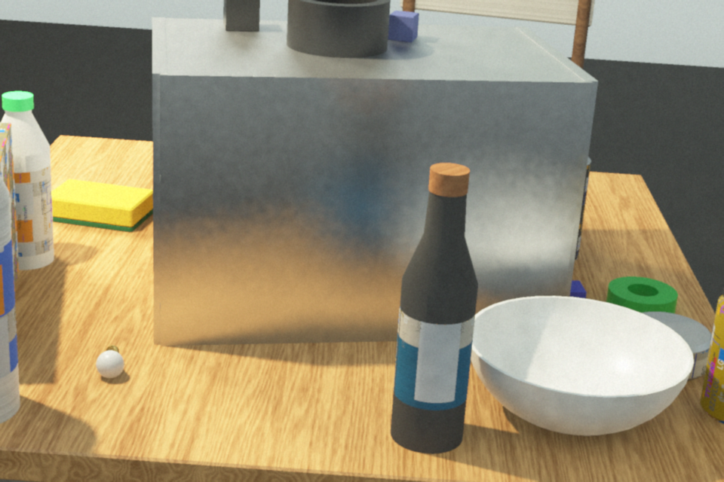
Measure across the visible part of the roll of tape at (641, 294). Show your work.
True size ≈ 6.9 cm
Edge pixels: (608, 289), (676, 300)
Size in the image = √((676 − 608)² + (300 − 289)²) = 69 px
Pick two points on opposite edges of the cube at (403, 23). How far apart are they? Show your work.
True size ≈ 2.9 cm
Edge pixels: (402, 40), (404, 11)
Size in the image = √((404 − 402)² + (40 − 11)²) = 29 px
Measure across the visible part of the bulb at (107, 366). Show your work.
True size ≈ 2.3 cm
Edge pixels: (101, 374), (119, 354)
Size in the image = √((119 − 101)² + (374 − 354)²) = 27 px
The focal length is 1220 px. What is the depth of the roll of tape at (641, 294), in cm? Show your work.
Distance = focal length × true size ÷ size in the image = 1220 × 6.9 ÷ 69 = 122.0 cm
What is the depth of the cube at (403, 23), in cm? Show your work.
Distance = focal length × true size ÷ size in the image = 1220 × 2.9 ÷ 29 = 122.0 cm
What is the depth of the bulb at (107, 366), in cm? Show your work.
Distance = focal length × true size ÷ size in the image = 1220 × 2.3 ÷ 27 = 103.9 cm
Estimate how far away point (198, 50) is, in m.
1.131
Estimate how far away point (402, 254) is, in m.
1.136
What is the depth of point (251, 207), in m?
1.096
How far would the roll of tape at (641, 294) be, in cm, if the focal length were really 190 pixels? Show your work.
Distance = focal length × true size ÷ size in the image = 190 × 6.9 ÷ 69 = 19.0 cm
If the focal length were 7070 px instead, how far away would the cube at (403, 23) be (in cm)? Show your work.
Distance = focal length × true size ÷ size in the image = 7070 × 2.9 ÷ 29 = 707.0 cm
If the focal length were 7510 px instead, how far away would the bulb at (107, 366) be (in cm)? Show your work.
Distance = focal length × true size ÷ size in the image = 7510 × 2.3 ÷ 27 = 639.7 cm
